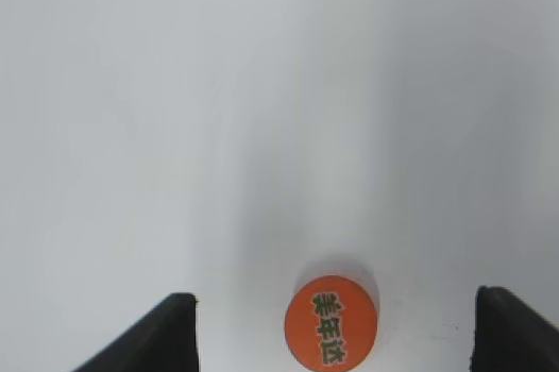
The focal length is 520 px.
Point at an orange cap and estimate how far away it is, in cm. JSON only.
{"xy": [332, 317], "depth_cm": 14.1}
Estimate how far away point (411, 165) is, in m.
0.152
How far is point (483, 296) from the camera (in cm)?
11.4
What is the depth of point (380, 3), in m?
0.152
